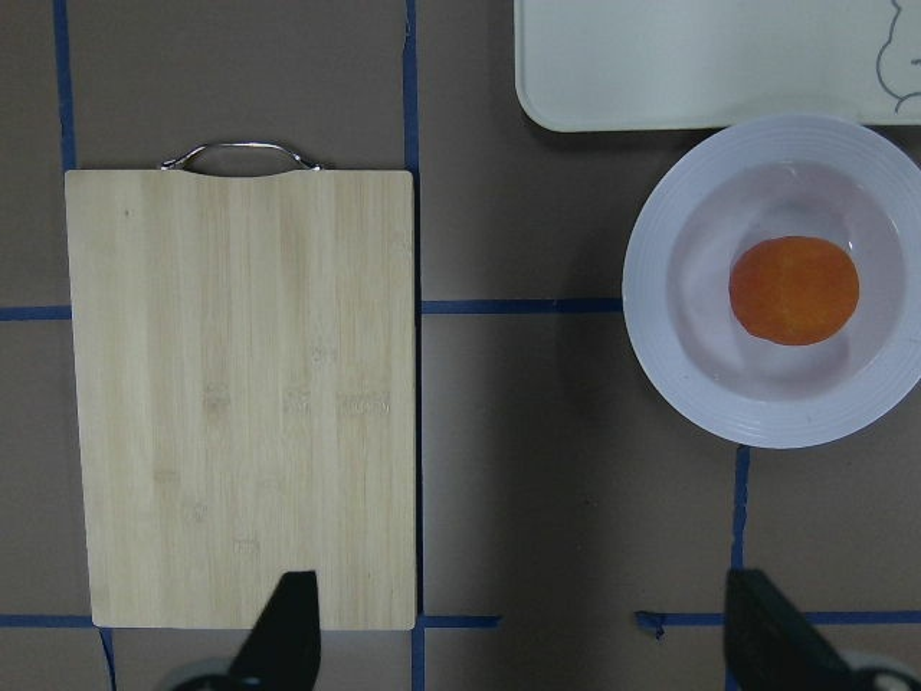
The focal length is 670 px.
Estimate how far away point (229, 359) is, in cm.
47.2
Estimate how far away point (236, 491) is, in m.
0.484
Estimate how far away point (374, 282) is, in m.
0.465
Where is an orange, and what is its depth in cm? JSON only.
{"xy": [795, 287], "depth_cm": 40.4}
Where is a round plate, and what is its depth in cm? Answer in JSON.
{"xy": [816, 176], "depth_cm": 44.6}
